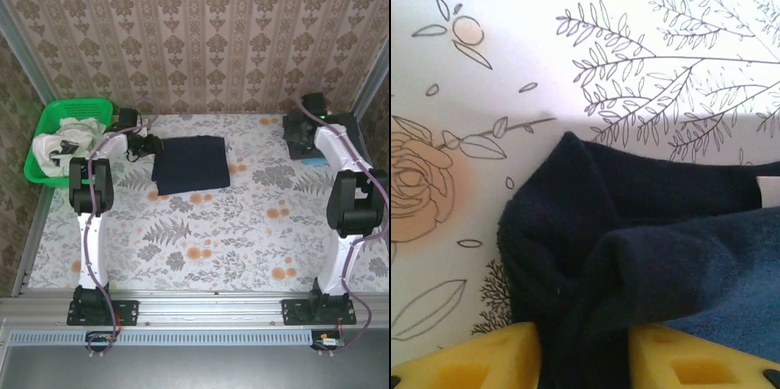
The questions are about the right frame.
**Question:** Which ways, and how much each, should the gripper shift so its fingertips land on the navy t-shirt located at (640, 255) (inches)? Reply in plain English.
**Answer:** 0.5 inches to the right, 1.1 inches up and 0.1 inches back to reach the navy t-shirt located at (640, 255).

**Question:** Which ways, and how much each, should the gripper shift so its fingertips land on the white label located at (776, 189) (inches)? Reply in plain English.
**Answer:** 3.1 inches to the right, 0.8 inches up and 2.1 inches forward to reach the white label located at (776, 189).

